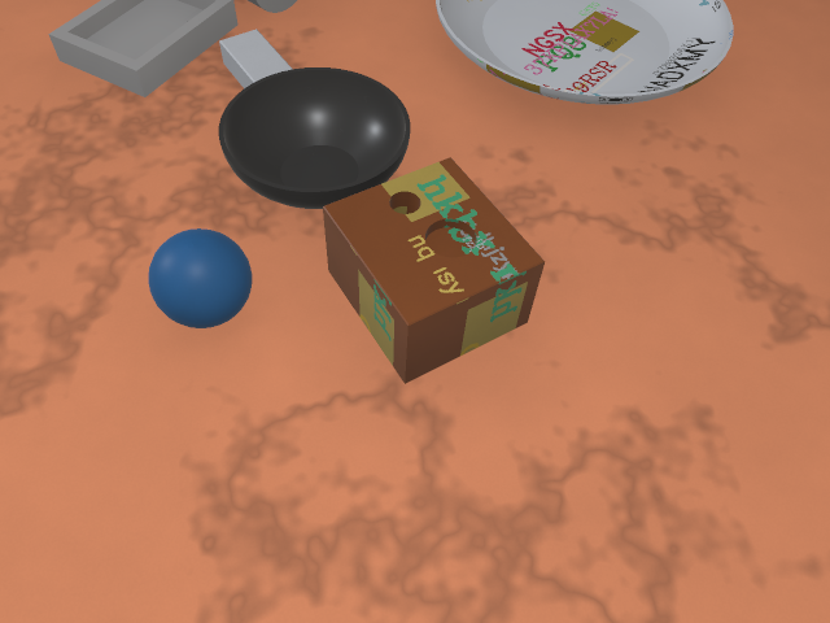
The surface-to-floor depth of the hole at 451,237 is 0.2 in.
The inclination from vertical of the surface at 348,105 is 38°.
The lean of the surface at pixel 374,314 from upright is 0°.
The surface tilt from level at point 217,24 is 90°.
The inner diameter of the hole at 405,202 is 0.5 in.
